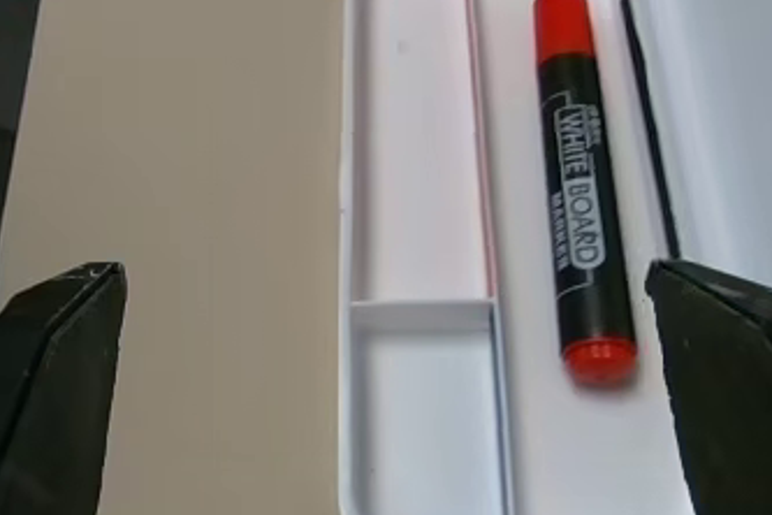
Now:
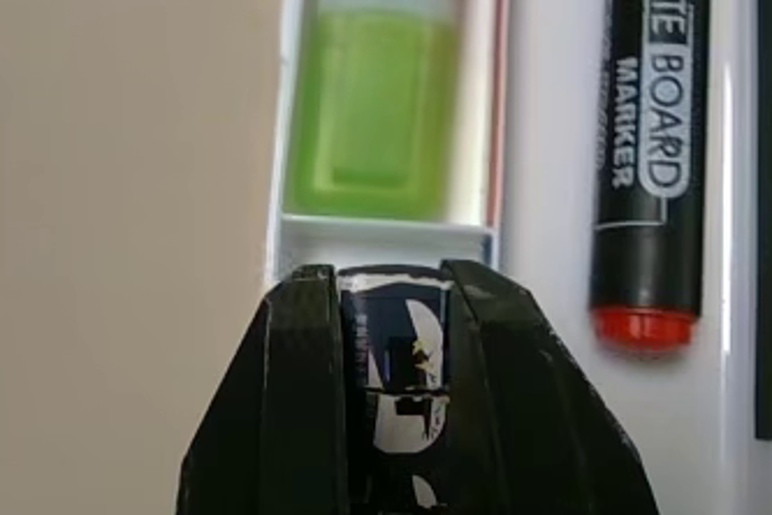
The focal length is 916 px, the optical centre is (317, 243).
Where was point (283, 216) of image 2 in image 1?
[351, 303]
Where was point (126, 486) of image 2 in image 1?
[251, 506]
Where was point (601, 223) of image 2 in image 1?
[560, 292]
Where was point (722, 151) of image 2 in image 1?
[636, 243]
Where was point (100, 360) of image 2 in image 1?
[228, 421]
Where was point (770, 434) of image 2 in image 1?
hidden
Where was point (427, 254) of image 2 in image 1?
[449, 323]
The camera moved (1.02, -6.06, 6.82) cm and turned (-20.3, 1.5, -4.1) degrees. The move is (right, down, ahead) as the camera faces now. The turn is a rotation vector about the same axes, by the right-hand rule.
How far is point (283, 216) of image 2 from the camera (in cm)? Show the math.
Same point in image 1: (351, 303)
Lens distortion: small
Corrected for the turn = (351, 303) rotated by (20.3, -1.5, 4.1) degrees = (335, -27)
Parallax in y = -27 - 216 = -243 px
Pixels from centre = -27 - 243 = -270 px
Depth = (focal length × move down - pixels from centre × move ahead) / parallax = (916 × (-6.06) - (-270) × 6.82) / (-243) = (-5550.96 - (-1841.4)) / (-243) = -3709.56 / (-243) = 15.3 cm
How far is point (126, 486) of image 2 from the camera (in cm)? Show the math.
Same point in image 1: (251, 506)
Lens distortion: small
Corrected for the turn = (251, 506) rotated by (20.3, -1.5, 4.1) degrees = (223, 169)
Parallax in y = 169 - 486 = -317 px
Pixels from centre = 169 - 243 = -74 px
Depth = (focal length × move down - pixels from centre × move ahead) / parallax = (916 × (-6.06) - (-74) × 6.82) / (-317) = (-5550.96 - (-504.68)) / (-317) = -5046.28 / (-317) = 15.9 cm
